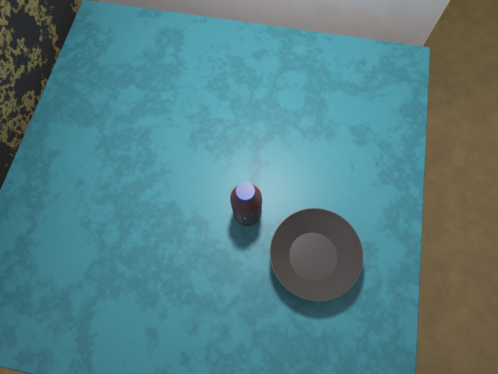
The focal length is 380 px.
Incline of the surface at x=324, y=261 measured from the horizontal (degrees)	0
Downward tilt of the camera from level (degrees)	70
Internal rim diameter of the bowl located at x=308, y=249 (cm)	15.6
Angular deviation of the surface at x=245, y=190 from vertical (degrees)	90
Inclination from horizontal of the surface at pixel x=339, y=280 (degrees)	46
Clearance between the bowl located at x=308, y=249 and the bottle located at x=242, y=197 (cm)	3.9
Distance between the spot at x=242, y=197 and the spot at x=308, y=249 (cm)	17.7
